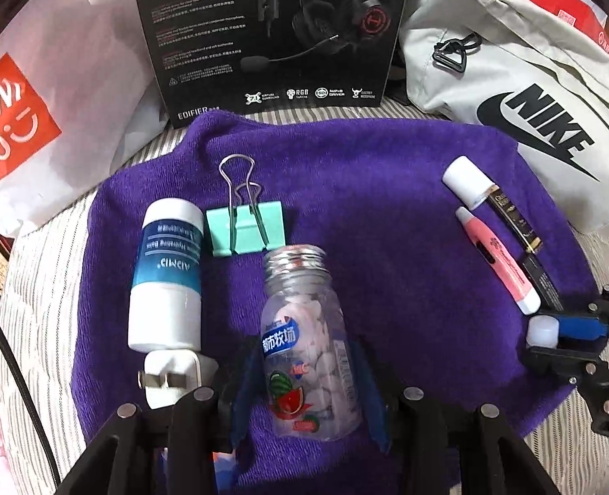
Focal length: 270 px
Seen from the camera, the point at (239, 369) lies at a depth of 0.086 m.
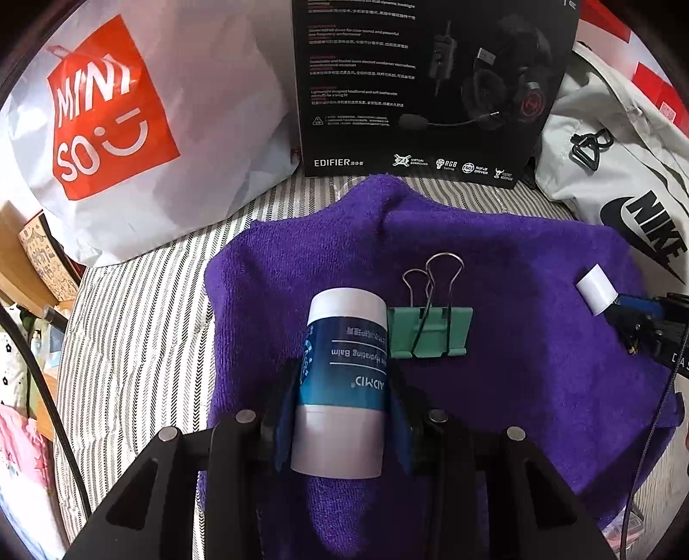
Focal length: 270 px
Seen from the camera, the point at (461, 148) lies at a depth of 0.178 m.
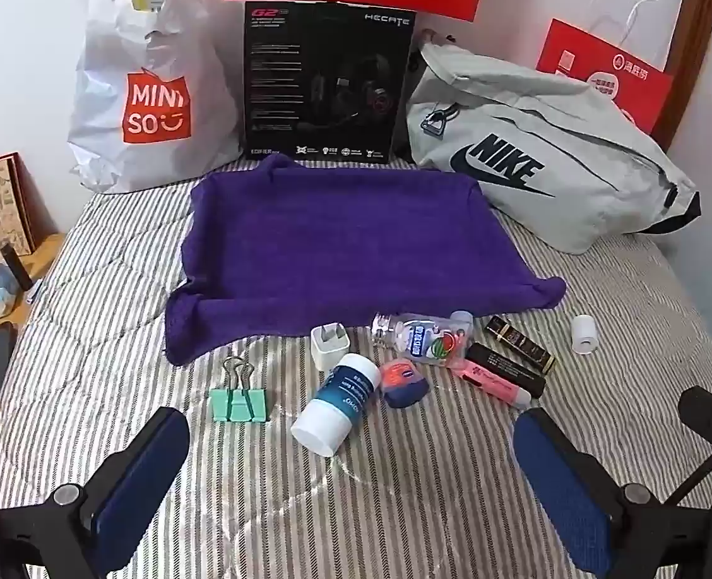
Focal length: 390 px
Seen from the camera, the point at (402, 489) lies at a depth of 0.254 m.
